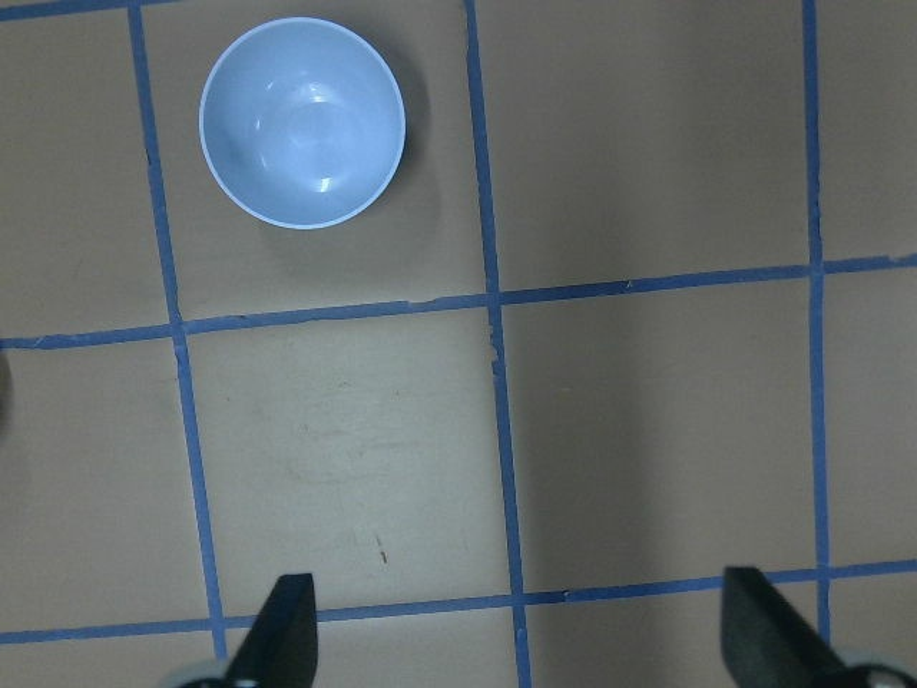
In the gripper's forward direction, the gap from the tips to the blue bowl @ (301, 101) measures 13.2 in.
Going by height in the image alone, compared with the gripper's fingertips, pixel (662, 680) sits lower.
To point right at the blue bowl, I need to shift 5.1 in to the left and 7.7 in up.
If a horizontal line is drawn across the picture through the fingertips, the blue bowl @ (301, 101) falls above it.
